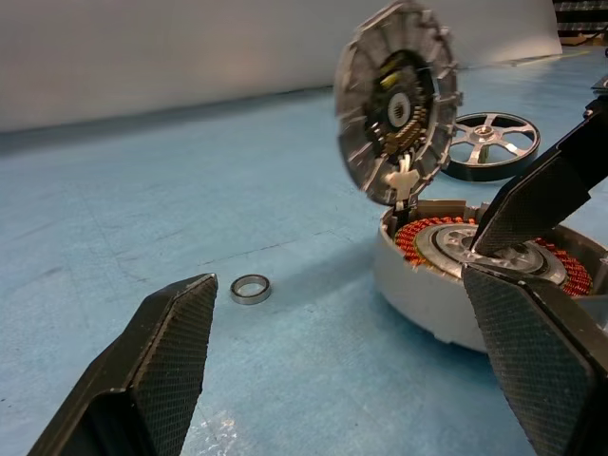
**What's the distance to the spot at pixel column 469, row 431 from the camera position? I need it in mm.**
124 mm

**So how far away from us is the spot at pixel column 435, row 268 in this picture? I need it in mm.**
153 mm

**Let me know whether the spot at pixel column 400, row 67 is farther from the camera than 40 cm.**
no

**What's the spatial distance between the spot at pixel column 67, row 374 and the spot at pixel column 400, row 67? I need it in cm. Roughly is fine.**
19 cm

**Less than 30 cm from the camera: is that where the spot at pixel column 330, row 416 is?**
yes

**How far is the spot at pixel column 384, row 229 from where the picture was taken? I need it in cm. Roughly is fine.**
18 cm

